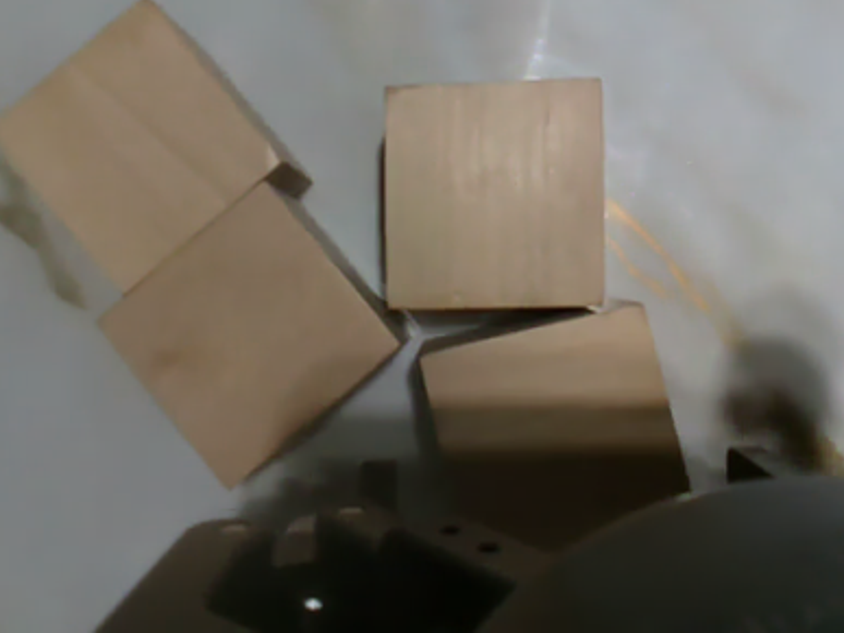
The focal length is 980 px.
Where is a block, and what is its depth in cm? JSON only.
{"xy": [493, 145], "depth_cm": 21.6}
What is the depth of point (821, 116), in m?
0.260
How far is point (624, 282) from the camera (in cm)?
26.0
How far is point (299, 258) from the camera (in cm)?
21.6
